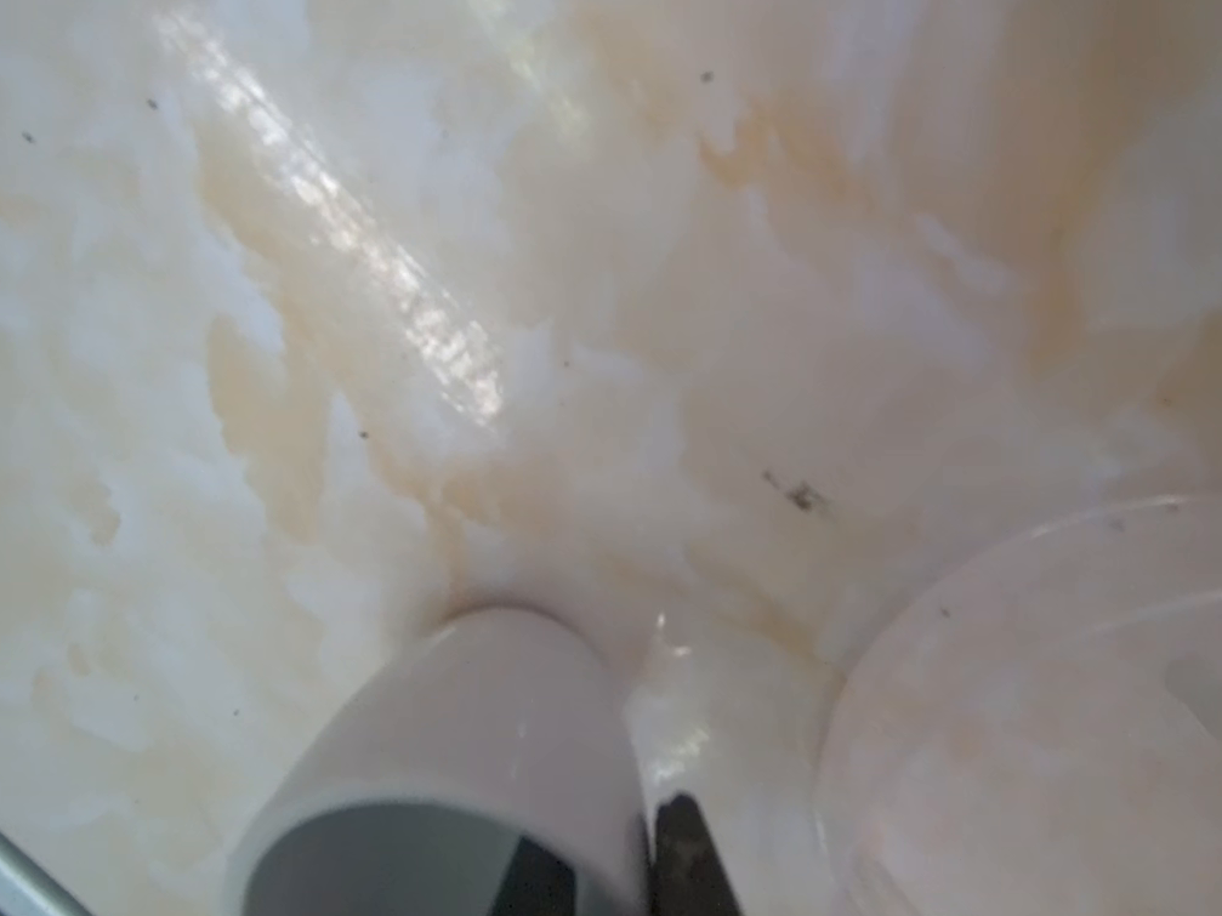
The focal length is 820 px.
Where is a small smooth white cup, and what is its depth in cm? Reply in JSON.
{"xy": [471, 755], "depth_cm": 8.5}
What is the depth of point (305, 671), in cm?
12.0
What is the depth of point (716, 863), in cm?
8.1
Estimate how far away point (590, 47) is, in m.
0.089
